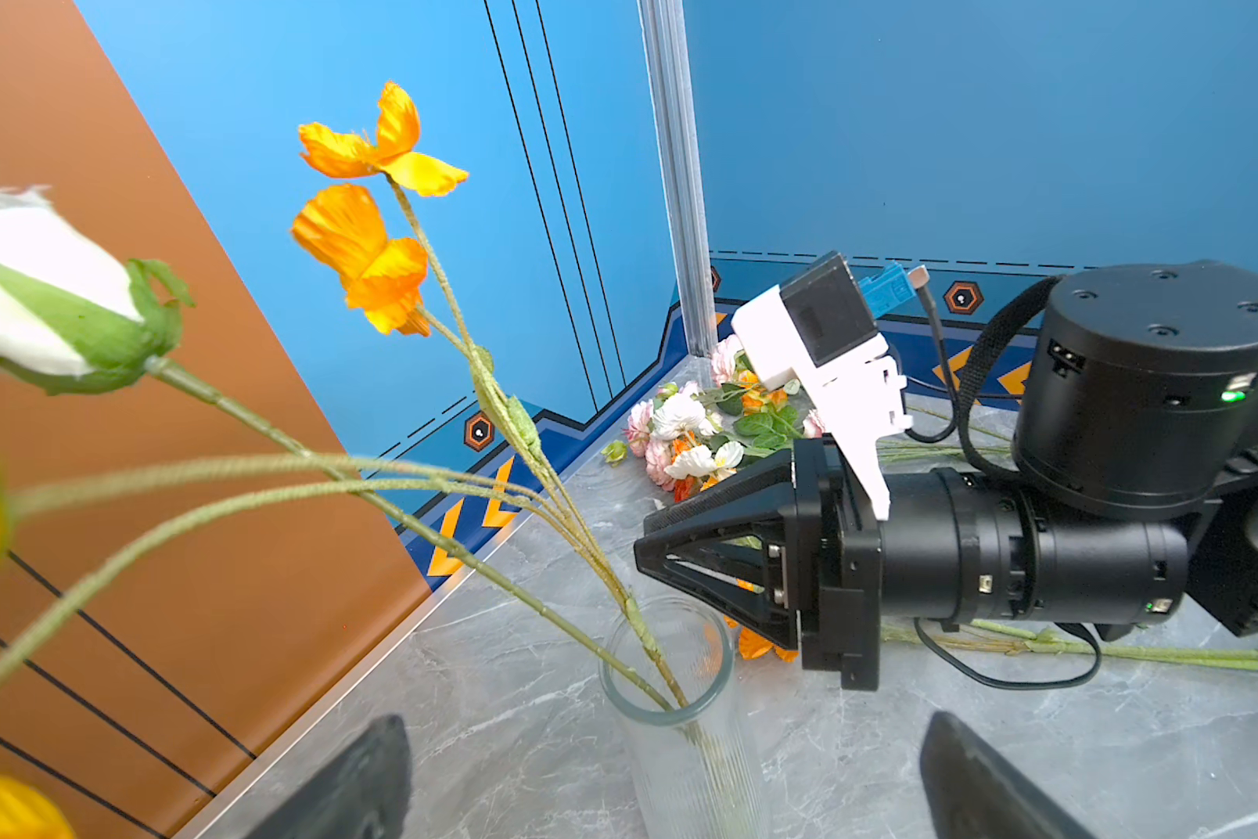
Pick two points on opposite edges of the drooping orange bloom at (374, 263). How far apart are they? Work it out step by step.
Real size ≈ 3.1 cm
Endpoints: (344, 287), (406, 238)
Apparent size = sqrt((406 - 344)^2 + (287 - 238)^2) = 79 px
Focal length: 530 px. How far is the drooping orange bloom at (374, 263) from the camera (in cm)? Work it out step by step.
Distance = focal length * real size / apparent size = 530 * 3.1 / 79 = 20.8 cm
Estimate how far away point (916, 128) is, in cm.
63.0
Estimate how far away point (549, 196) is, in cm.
65.0
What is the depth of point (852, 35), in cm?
61.8
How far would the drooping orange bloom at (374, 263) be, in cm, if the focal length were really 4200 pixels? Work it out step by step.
Distance = focal length * real size / apparent size = 4200 * 3.1 / 79 = 164.8 cm
